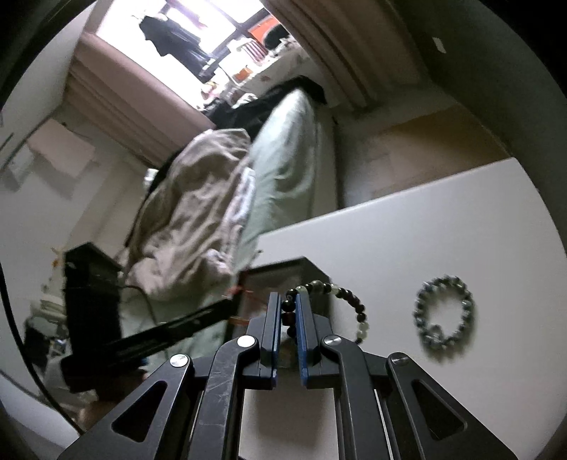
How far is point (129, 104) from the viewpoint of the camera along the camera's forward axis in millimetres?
1303

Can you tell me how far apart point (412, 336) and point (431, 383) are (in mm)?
141

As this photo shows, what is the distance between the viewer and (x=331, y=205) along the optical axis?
79.8 cm

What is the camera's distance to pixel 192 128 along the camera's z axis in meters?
1.592

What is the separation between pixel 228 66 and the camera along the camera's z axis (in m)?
1.360

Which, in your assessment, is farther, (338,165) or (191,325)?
(338,165)

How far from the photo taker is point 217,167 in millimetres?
605

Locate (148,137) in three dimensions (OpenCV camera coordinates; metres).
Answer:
(-1.378, -1.059, 1.671)

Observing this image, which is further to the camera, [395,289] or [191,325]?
[395,289]

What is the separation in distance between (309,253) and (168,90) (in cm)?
192.1

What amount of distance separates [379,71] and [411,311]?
4.976 ft

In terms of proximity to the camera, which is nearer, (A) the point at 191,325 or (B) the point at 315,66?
(A) the point at 191,325

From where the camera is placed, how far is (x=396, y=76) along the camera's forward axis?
0.990m

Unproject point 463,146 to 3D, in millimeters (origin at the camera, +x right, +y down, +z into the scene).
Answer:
(771, -424, 650)

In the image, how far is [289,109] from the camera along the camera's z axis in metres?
0.810

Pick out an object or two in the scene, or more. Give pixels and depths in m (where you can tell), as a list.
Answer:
- silver chain bracelet [445, 313]
- dark-and-pale round-bead bracelet [349, 300]
- white tabletop [424, 229]: 0.208 m

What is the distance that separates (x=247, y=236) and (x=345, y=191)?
2.290ft

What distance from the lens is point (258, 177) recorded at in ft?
1.904
